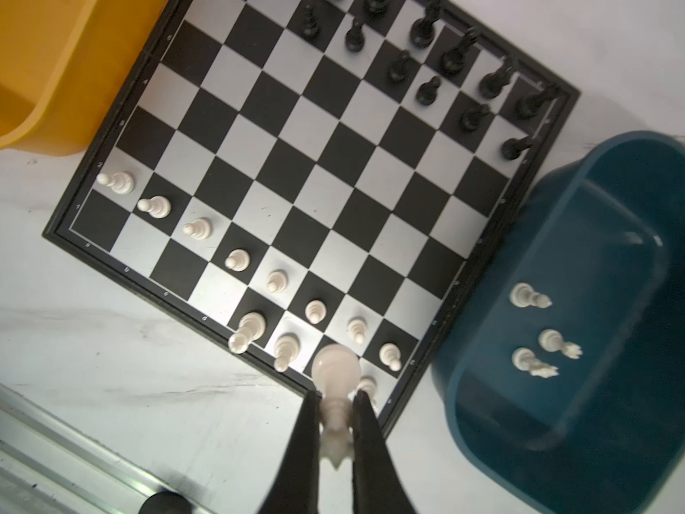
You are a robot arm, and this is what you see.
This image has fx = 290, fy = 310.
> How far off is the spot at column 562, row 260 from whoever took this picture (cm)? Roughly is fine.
26
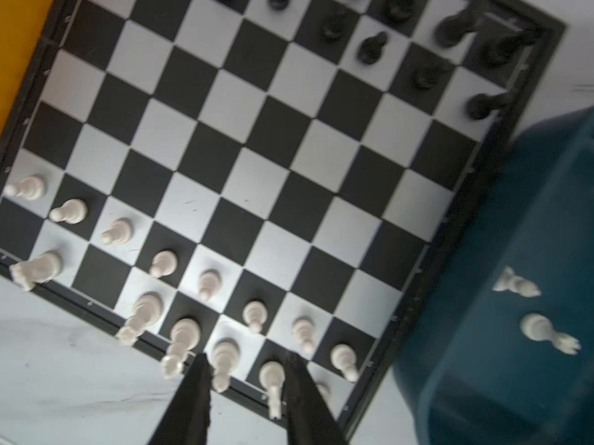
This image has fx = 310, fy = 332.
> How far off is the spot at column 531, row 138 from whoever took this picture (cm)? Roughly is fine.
22
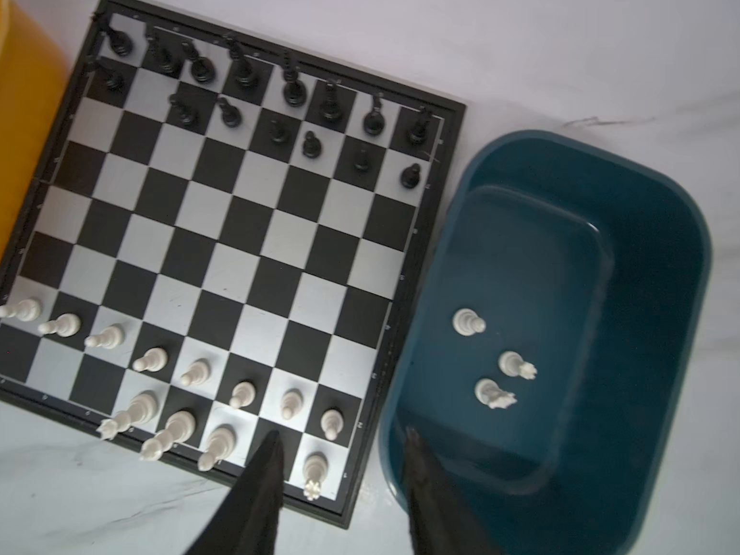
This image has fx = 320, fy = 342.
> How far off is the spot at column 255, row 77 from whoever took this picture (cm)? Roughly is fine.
25
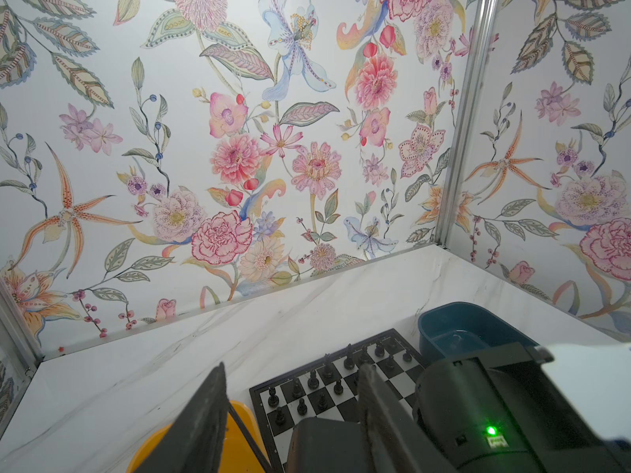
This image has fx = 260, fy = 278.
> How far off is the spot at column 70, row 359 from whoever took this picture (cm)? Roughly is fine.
52
